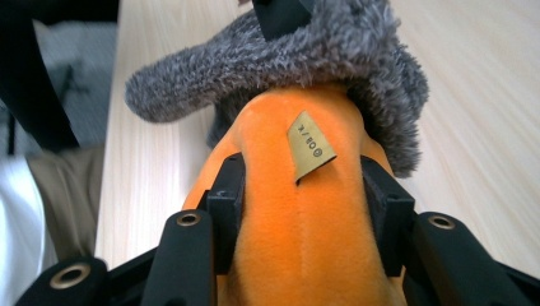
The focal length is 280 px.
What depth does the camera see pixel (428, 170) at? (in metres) 0.22 m.
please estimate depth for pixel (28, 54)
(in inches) 13 in.
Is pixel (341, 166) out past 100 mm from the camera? No.
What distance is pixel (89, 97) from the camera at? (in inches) 46 in.
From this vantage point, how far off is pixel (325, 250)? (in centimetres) 7 cm.
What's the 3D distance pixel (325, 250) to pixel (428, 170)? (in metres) 0.19 m.
